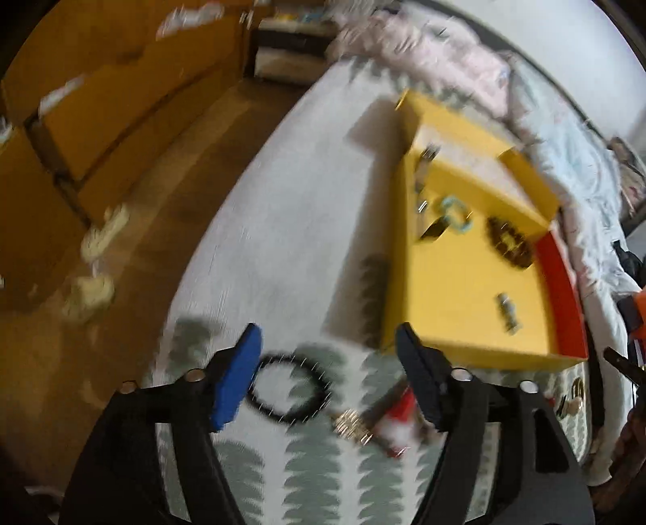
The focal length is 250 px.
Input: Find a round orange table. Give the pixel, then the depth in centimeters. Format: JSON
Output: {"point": null, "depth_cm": null}
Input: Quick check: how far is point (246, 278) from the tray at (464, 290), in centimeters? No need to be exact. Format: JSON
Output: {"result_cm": 25}
